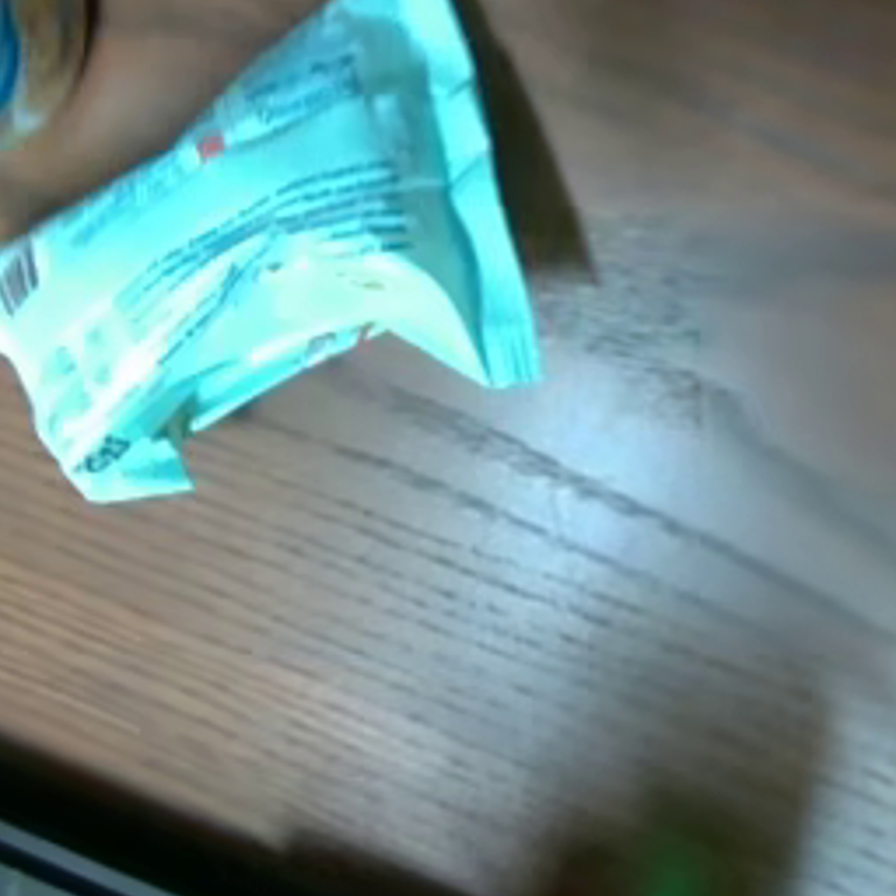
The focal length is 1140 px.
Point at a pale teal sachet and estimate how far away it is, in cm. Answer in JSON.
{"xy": [302, 236], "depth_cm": 19.8}
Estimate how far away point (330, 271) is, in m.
0.201
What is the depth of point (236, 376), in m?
0.226
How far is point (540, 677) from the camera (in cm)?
26.0
